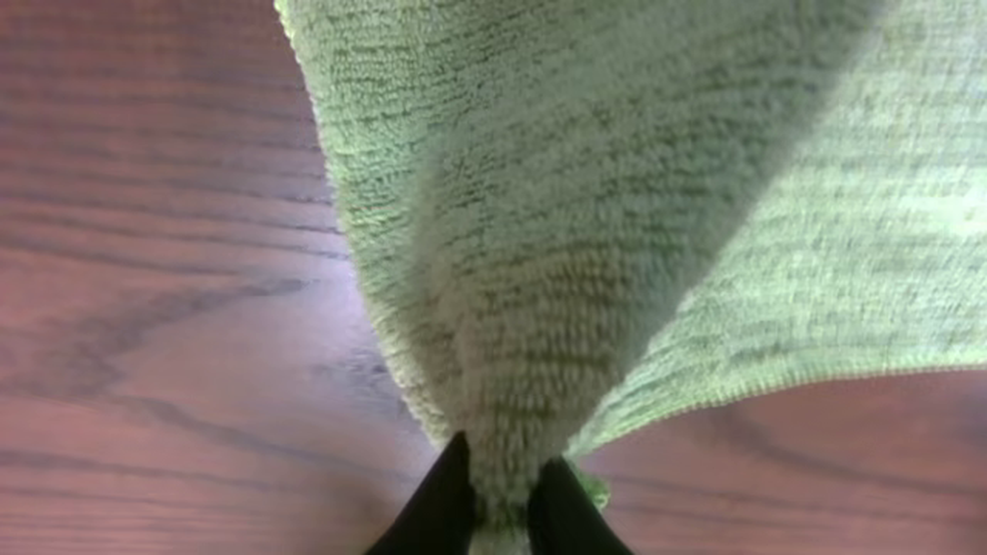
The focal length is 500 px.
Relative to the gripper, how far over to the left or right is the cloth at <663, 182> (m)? Relative to the jaws, the side-to-side position of the cloth at <663, 182> is 0.045 m right.
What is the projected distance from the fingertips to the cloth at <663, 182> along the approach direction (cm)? The approach-axis offset between the TCP and the cloth at <663, 182> is 5.9 cm.
